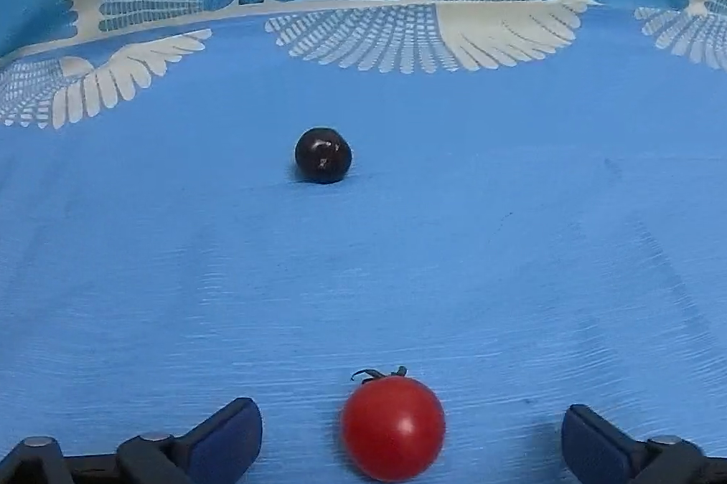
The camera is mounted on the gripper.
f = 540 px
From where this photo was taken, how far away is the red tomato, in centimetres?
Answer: 14.2 cm
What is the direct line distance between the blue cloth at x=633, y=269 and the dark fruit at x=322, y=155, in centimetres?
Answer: 14.6 cm
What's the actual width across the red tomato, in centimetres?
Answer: 3.0 cm
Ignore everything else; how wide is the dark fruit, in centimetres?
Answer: 2.7 cm
